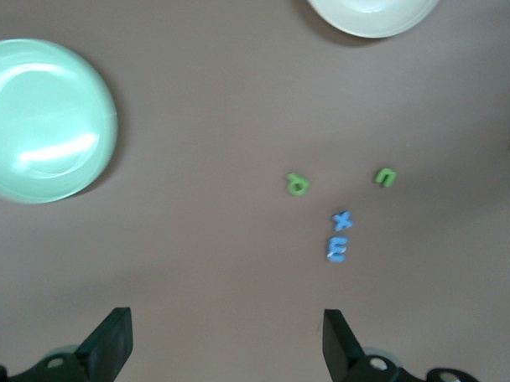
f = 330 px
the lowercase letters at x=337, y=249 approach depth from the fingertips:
12.5 inches
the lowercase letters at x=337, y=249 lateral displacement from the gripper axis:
Right 5.6 inches
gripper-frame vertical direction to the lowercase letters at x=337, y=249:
Down
